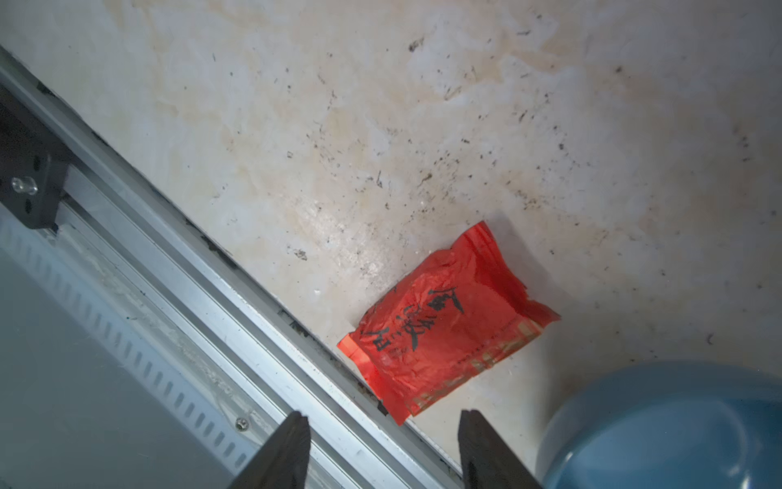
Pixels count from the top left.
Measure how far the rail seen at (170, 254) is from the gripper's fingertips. 18.5 centimetres
